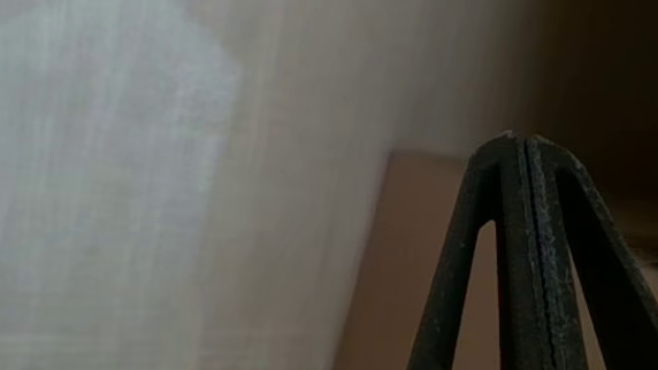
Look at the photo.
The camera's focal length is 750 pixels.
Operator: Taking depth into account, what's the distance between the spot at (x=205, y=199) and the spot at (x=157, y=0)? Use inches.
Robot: 2.4
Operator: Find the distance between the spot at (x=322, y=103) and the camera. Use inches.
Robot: 10.1
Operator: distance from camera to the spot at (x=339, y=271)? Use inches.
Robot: 11.1
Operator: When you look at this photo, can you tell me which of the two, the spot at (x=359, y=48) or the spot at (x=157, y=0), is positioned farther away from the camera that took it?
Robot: spot at (x=359, y=48)
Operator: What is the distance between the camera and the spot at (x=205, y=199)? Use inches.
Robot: 9.7
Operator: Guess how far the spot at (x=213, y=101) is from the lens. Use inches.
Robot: 9.4
